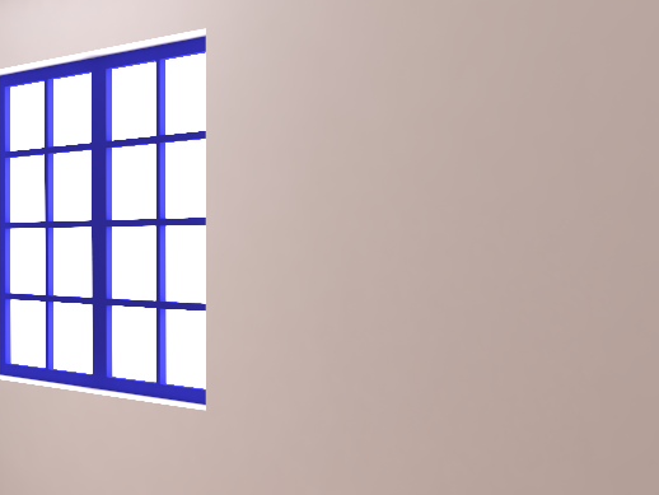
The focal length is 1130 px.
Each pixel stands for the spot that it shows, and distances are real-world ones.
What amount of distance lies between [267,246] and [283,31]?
75 centimetres

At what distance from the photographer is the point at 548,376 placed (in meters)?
3.17

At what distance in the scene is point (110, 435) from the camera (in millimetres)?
4760

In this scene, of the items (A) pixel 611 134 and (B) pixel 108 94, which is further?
(B) pixel 108 94

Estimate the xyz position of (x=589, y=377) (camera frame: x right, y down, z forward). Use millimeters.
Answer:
(720, 360, 3070)

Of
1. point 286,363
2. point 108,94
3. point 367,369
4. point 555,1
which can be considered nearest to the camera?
point 555,1

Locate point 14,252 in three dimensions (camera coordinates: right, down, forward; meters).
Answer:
(-1.52, 0.03, 5.66)

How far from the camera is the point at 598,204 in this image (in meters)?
3.05

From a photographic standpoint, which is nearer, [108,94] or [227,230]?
[227,230]

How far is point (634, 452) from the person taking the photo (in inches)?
117

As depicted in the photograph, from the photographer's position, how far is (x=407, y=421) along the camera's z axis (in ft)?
11.7

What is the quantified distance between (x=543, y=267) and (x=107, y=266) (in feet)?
7.74

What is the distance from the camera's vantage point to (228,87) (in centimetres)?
421

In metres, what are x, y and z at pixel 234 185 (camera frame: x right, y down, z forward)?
(-0.34, -0.23, 4.18)

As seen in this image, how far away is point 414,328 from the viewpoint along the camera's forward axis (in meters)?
3.54

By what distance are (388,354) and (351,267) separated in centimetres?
32

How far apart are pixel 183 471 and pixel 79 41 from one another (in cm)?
187

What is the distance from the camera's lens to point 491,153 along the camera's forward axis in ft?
10.9

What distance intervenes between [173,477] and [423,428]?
133cm

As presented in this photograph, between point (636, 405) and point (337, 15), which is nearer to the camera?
point (636, 405)

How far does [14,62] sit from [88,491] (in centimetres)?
196

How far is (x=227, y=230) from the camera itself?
421 cm

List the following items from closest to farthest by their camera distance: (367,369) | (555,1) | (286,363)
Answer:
1. (555,1)
2. (367,369)
3. (286,363)
